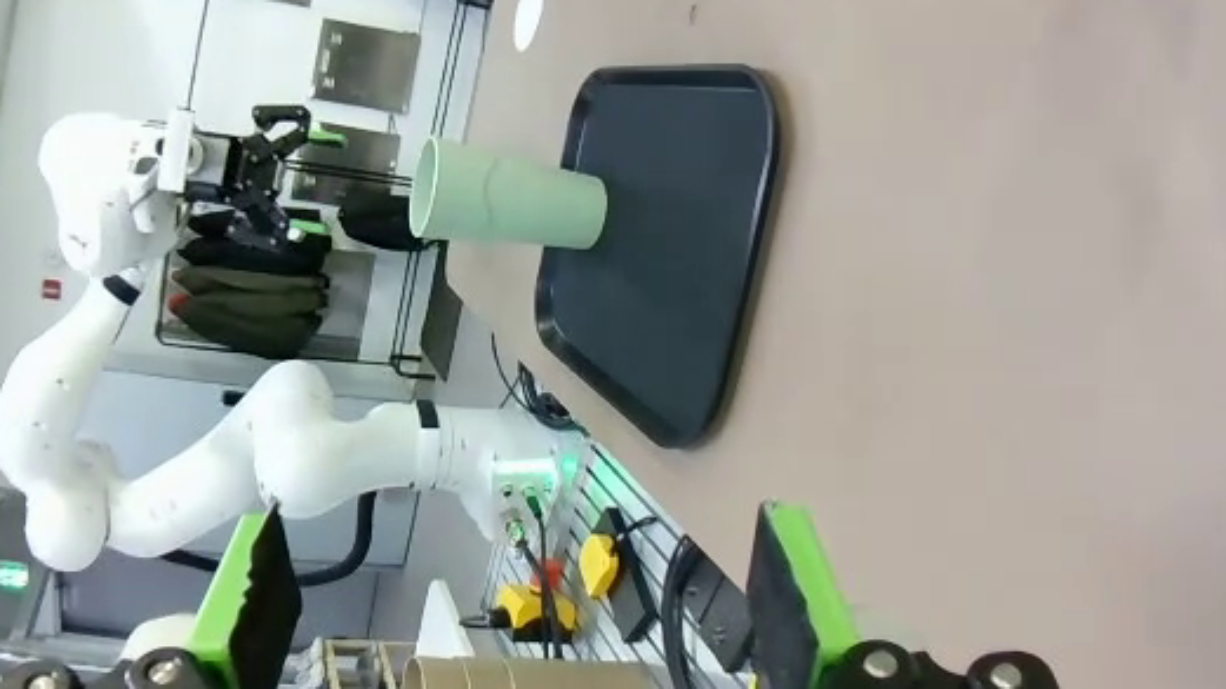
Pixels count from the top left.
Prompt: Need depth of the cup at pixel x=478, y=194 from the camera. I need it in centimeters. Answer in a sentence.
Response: The camera is 68.4 cm from the cup at pixel x=478, y=194.

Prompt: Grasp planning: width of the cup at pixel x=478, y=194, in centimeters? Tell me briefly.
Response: Best guess: 6.9 cm.

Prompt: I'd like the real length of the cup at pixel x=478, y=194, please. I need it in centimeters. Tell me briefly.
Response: 16.9 cm, roughly.

